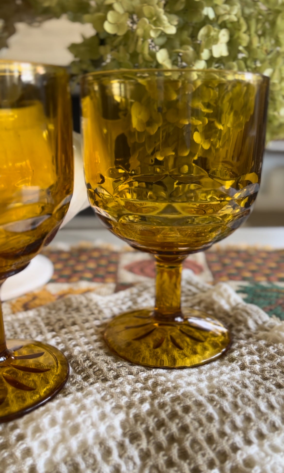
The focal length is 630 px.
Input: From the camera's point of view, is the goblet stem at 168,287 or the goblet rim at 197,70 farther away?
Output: The goblet stem.
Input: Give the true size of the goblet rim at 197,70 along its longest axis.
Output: 8 cm.
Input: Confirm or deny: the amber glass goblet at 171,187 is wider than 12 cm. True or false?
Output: False.
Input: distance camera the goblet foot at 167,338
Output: 32 cm.
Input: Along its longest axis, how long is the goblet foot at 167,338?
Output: 6 cm.
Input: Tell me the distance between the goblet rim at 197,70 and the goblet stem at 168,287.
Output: 12 cm.
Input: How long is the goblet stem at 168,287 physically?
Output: 3 cm.
